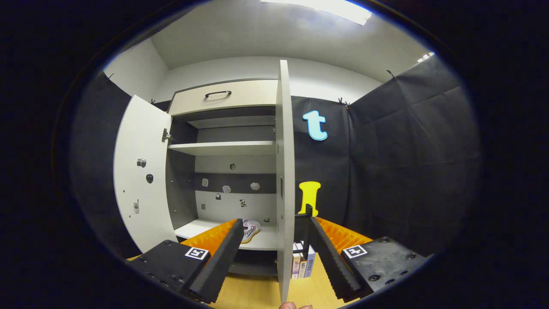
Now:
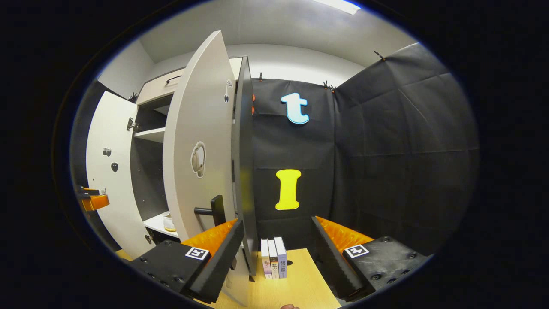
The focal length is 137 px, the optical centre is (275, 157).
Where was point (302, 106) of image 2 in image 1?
[321, 123]
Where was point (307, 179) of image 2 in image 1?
[326, 189]
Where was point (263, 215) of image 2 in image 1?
hidden
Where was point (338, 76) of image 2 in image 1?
[350, 91]
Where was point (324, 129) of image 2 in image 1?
[340, 145]
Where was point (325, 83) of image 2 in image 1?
[340, 100]
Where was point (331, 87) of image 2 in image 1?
[345, 104]
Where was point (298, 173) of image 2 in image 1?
[318, 185]
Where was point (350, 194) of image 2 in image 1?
[363, 202]
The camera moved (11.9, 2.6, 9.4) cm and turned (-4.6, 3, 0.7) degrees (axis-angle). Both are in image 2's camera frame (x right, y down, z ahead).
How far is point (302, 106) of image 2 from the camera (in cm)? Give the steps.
In image 1: (321, 123)
Lens distortion: too large to triangulate
Depth by eye ~ 97.2 cm
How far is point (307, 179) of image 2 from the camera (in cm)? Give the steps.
In image 1: (326, 189)
Lens distortion: too large to triangulate
Depth by eye ~ 93.4 cm
